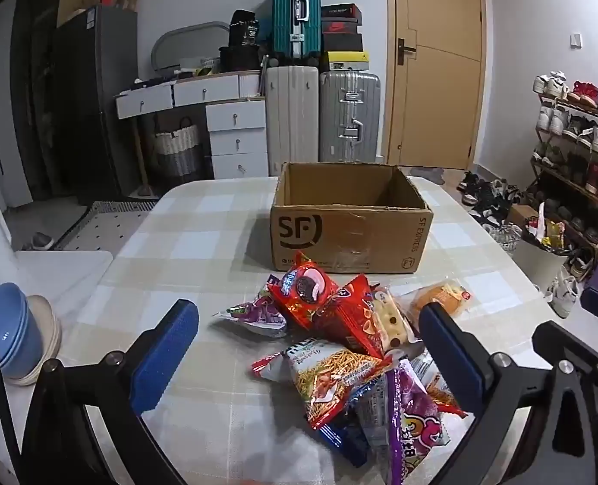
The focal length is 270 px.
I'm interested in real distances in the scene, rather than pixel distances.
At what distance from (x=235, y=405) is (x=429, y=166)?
2.419 m

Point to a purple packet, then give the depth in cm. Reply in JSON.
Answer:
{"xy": [411, 421], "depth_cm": 14.7}

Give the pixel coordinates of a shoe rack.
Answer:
(583, 150)

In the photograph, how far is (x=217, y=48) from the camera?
4.580 ft

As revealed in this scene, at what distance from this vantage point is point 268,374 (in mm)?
222

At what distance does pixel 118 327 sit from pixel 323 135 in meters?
1.443

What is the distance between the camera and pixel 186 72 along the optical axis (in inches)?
50.43

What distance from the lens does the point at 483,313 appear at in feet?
0.911

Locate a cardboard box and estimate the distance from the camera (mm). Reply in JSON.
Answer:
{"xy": [350, 231], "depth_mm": 317}

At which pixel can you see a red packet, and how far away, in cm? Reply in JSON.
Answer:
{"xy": [305, 296], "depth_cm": 24.9}

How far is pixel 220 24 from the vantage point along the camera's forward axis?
1.299 meters

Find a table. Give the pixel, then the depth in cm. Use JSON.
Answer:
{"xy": [178, 249], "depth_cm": 41.6}

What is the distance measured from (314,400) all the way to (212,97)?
1.531m

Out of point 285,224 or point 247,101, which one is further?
point 247,101

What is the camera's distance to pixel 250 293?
0.335m

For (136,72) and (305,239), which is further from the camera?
(136,72)

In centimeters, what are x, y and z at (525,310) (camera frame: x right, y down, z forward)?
(31.7, 10.3, 26.6)

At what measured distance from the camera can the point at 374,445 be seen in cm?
14.1

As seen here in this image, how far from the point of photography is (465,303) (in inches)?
10.38

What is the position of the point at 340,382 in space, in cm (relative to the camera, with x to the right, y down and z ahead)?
(3.0, 10.8, 18.3)

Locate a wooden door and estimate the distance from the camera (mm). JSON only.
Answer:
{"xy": [441, 59], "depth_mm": 1554}

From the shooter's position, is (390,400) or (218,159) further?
(218,159)

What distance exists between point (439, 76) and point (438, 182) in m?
0.914
